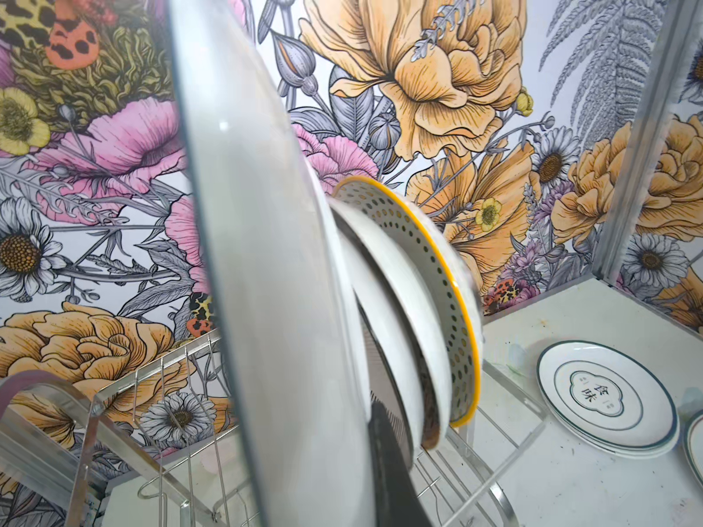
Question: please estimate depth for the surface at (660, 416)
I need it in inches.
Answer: approximately 17.5 inches

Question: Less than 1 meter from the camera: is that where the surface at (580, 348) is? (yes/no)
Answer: yes

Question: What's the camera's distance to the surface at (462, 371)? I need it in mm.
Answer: approximately 179 millimeters

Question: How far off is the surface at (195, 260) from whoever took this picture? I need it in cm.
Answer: approximately 44.8 centimeters

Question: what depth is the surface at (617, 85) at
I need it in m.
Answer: approximately 0.519 meters

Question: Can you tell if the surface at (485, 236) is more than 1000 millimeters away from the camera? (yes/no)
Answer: no

